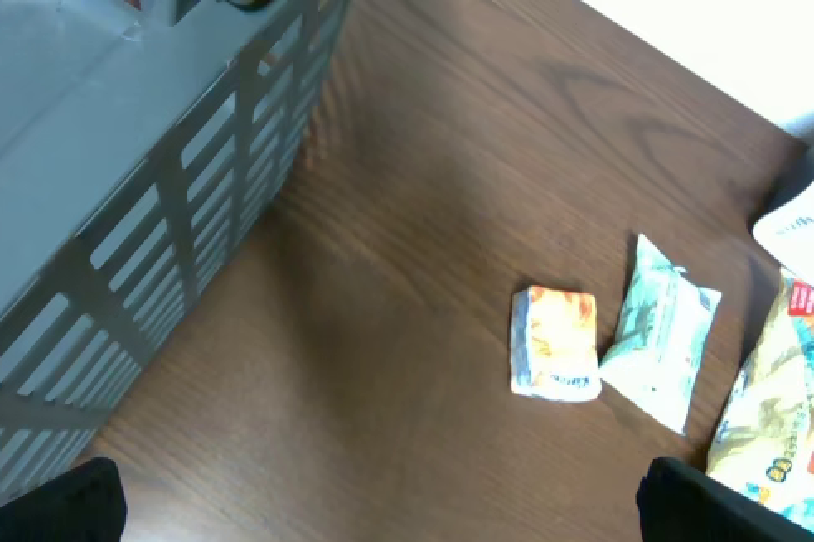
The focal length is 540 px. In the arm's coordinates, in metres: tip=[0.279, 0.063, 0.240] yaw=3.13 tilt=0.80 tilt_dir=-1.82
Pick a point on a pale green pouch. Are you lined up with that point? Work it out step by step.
Pale green pouch: at (650, 363)
Where the gripper would land if lowered straight down: (276, 480)
Error right in the picture ≈ 0.242 m
Error up in the picture ≈ 0.076 m
Picture right, in the arm's axes = (cos(yaw), sin(yaw)) = (cos(3.13), sin(3.13)) = (-1.000, 0.012)
Picture up, in the arm's axes = (-sin(yaw), cos(yaw)) = (-0.012, -1.000)
Move = error right · picture right + error up · picture up = 0.242 · (-1.000, 0.012) + 0.076 · (-0.012, -1.000) = (-0.243, -0.073) m
New position = tip + move = (0.279, 0.063) + (-0.243, -0.073) = (0.036, -0.010) m
Distance to move = √((-0.243)² + (-0.073)²) = 0.254 m
Lined up (within 0.02 m)? 0.254 ≥ 0.02, so no
